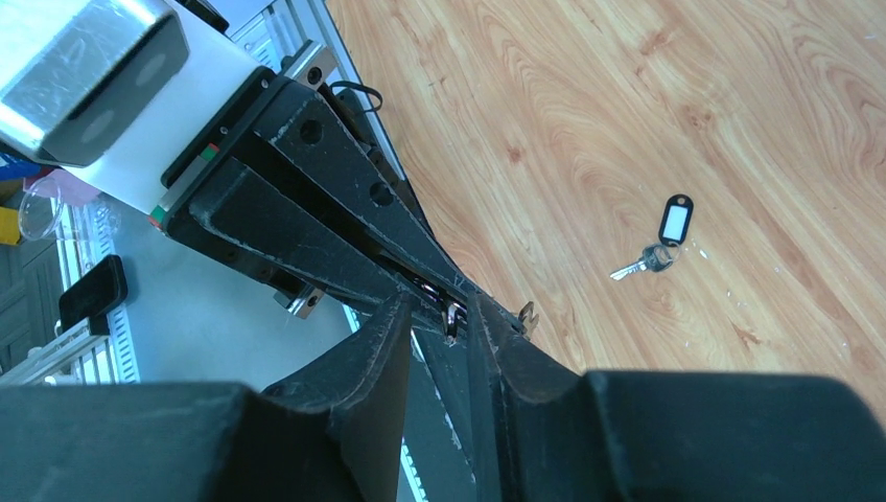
from the fingertips to the bare silver key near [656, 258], what's the x, y, z offset in mm? axes are x forward, y left, z up. Answer: 249, -200, 9
vector from the fingertips to the black tag, camera axes (x forward, y left, z up), in mm? Answer: 246, -219, 53
